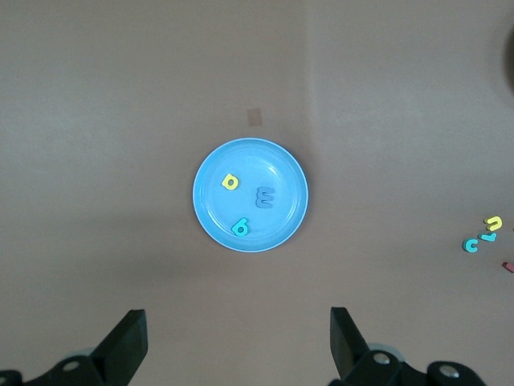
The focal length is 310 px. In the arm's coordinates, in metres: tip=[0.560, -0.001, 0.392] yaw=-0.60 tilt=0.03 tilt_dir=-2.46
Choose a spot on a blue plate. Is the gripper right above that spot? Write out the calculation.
Blue plate: pixel (250, 192)
Where the gripper would land: (256, 205)
Offset right in the picture ≈ -0.009 m
Offset up in the picture ≈ 0.022 m
Picture right, in the arm's axes = (cos(yaw), sin(yaw)) = (cos(-0.60), sin(-0.60)) = (0.825, -0.565)
Picture up, in the arm's axes = (-sin(yaw), cos(yaw)) = (0.565, 0.825)
Move = offset right · picture right + offset up · picture up = -0.009 · (0.825, -0.565) + 0.022 · (0.565, 0.825) = (0.005, 0.023) m
New position = tip + move = (0.560, -0.001) + (0.005, 0.023) = (0.565, 0.022) m
Distance to move = √(0.005² + 0.023²) = 0.024 m
Lined up (within 0.02 m)? 0.024 ≥ 0.02, so no
